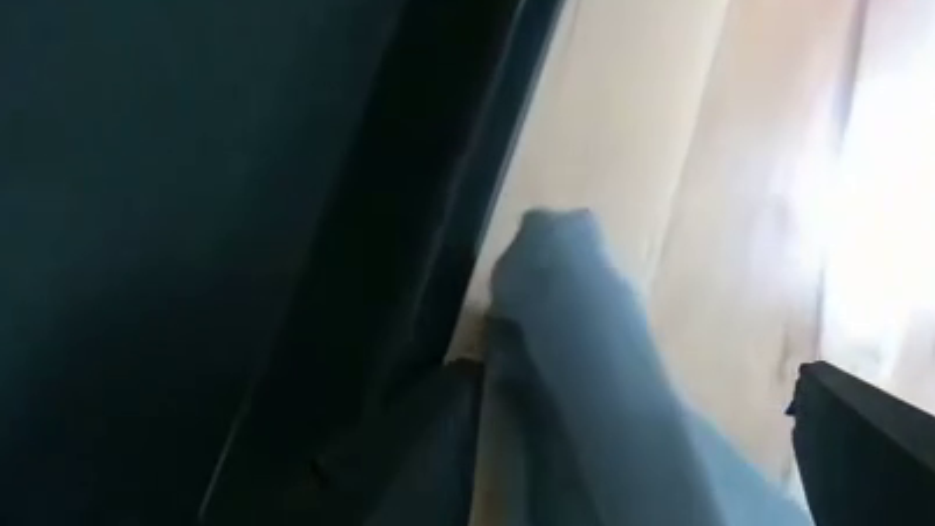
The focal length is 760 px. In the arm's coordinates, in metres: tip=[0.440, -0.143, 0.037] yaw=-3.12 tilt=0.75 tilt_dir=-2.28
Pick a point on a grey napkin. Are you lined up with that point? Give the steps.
Grey napkin: pixel (587, 443)
Where the gripper would land if lowered vertically: (601, 405)
Error right in the image: about -0.001 m
Error up in the image: about -0.006 m
Image right, in the arm's axes = (cos(yaw), sin(yaw)) = (cos(-3.12), sin(-3.12)) = (-1.000, -0.022)
Image up, in the arm's axes = (-sin(yaw), cos(yaw)) = (0.022, -1.000)
Move = error right * image right + error up * image up = -0.001 * (-1.000, -0.022) + (-0.006) * (0.022, -1.000) = (0.001, 0.006) m
New position = tip + move = (0.440, -0.143) + (0.001, 0.006) = (0.441, -0.137) m
Distance to move = sqrt(0.001^2 + 0.006^2) = 0.006 m
Lined up (within 0.02 m)? 0.006 < 0.02, so yes
